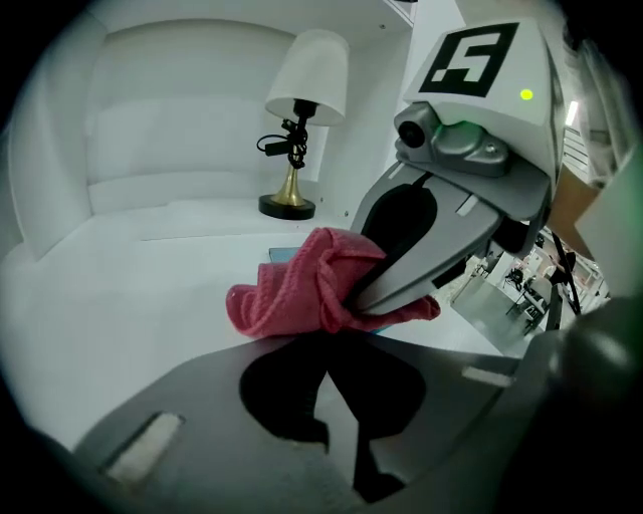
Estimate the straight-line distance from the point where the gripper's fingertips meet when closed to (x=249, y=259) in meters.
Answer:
0.129

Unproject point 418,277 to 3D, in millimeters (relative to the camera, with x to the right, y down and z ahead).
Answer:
(55, 13, 79)

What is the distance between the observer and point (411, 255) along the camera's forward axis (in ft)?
0.287

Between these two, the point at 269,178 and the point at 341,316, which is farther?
the point at 269,178

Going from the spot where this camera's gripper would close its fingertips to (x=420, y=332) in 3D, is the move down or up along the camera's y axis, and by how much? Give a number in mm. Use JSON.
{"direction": "down", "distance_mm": 27}

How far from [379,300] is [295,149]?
1.014 ft

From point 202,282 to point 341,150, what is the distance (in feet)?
1.318

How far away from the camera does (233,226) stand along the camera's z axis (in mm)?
222

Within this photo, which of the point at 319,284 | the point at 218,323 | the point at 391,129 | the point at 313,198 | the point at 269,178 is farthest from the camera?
the point at 313,198

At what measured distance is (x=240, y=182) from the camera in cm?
33.6

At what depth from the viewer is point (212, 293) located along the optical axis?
0.119m

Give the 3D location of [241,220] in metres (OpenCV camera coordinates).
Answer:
(-0.143, -0.060, 0.242)

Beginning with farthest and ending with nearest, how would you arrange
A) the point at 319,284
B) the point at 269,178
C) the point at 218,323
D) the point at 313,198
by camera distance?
1. the point at 313,198
2. the point at 269,178
3. the point at 218,323
4. the point at 319,284

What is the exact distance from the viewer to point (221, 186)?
0.316 m

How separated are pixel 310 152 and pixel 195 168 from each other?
0.315m

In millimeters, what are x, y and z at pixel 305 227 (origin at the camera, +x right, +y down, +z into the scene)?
(-33, -51, 279)

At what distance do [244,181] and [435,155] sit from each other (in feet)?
1.314

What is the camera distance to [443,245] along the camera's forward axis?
0.241ft

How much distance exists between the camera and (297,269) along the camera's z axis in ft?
0.236

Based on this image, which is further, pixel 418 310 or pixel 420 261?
pixel 418 310

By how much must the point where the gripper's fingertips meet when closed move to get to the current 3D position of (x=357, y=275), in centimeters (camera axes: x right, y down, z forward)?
(1.5, -3.9, -0.6)

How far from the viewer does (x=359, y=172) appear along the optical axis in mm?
303

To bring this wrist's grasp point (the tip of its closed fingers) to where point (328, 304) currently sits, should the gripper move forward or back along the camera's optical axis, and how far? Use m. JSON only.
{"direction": "back", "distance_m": 0.038}

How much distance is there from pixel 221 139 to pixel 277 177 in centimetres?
17.6

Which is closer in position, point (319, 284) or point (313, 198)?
point (319, 284)

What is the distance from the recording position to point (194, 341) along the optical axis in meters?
0.078

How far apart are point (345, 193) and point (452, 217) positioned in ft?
1.003
